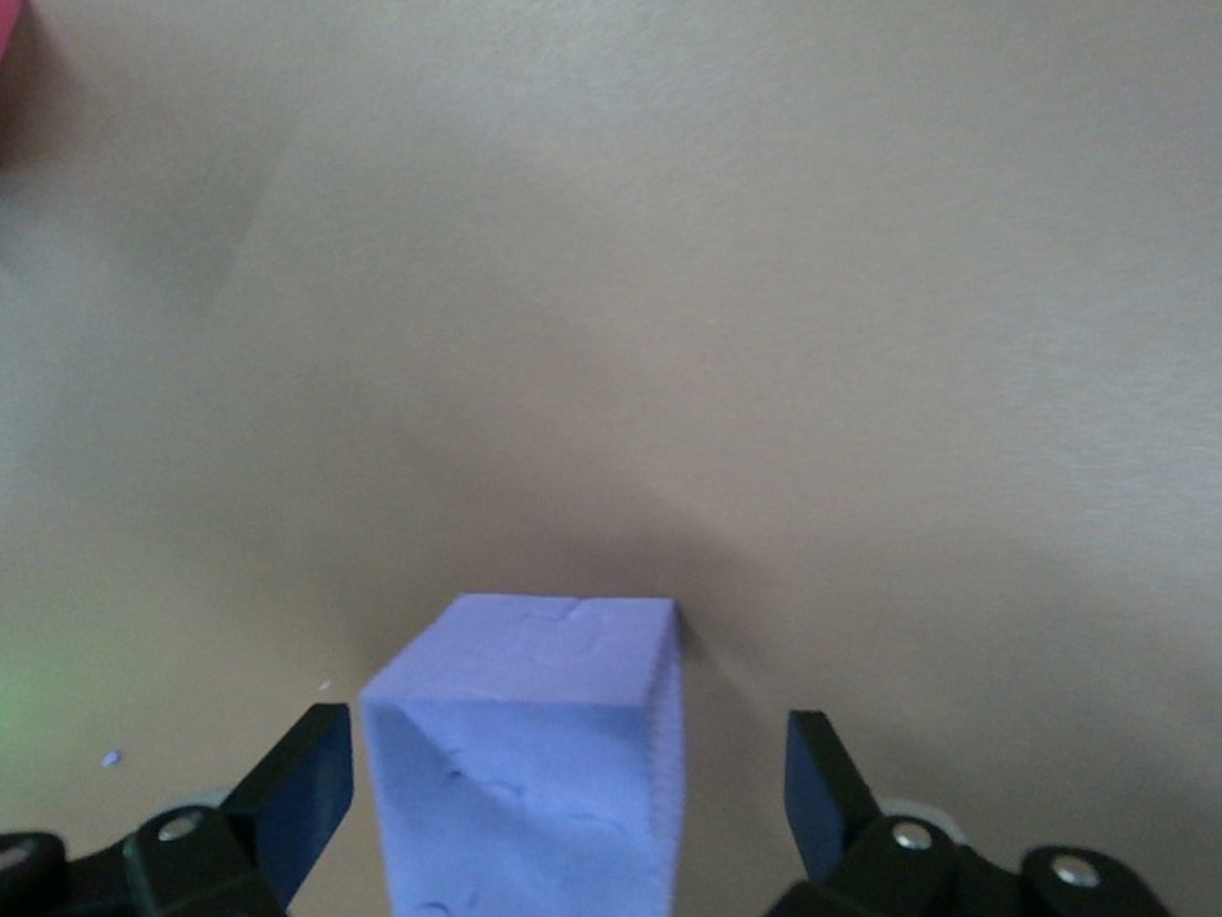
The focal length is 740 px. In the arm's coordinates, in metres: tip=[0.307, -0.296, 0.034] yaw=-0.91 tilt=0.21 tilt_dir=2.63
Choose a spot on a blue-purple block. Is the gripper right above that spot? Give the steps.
Blue-purple block: pixel (524, 726)
Spot straight below the gripper: (570, 746)
Error right in the image ≈ -0.004 m
Error up in the image ≈ 0.014 m
Image right, in the arm's axes = (cos(yaw), sin(yaw)) = (cos(-0.91), sin(-0.91)) = (0.614, -0.790)
Image up, in the arm's axes = (-sin(yaw), cos(yaw)) = (0.790, 0.614)
Move = error right · image right + error up · image up = -0.004 · (0.614, -0.790) + 0.014 · (0.790, 0.614) = (0.009, 0.012) m
Target = tip + move = (0.307, -0.296) + (0.009, 0.012) = (0.316, -0.284) m
Length of the move = √(0.009² + 0.012²) = 0.015 m
Lined up (within 0.02 m)? 0.015 < 0.02, so yes
